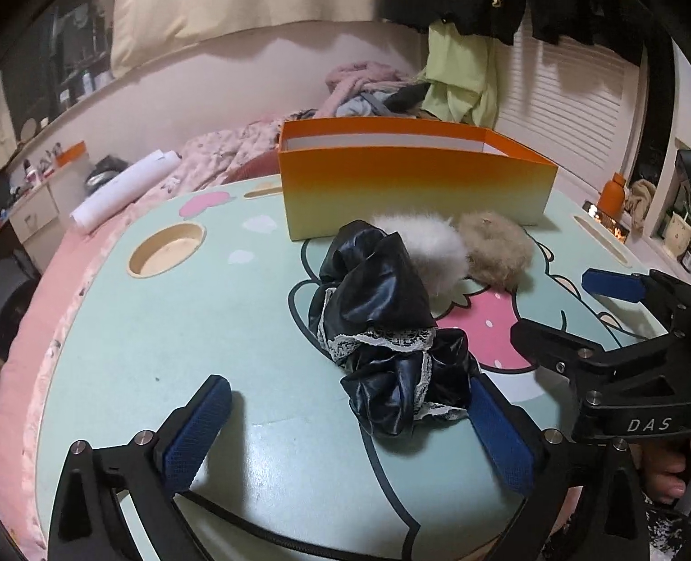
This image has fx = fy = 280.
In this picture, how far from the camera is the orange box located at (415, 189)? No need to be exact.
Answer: The camera is separated from the orange box located at (415, 189) by 0.18 m.
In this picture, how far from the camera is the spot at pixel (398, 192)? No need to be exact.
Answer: The camera is separated from the spot at pixel (398, 192) by 0.18 m.
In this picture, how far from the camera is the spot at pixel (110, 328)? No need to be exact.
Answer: The camera is separated from the spot at pixel (110, 328) by 0.14 m.
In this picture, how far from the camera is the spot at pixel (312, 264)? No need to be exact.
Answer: The camera is separated from the spot at pixel (312, 264) by 0.18 m.
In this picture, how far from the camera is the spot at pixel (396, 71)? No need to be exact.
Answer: The camera is separated from the spot at pixel (396, 71) by 1.08 m.
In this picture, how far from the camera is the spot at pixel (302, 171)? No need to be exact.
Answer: The camera is separated from the spot at pixel (302, 171) by 0.17 m.
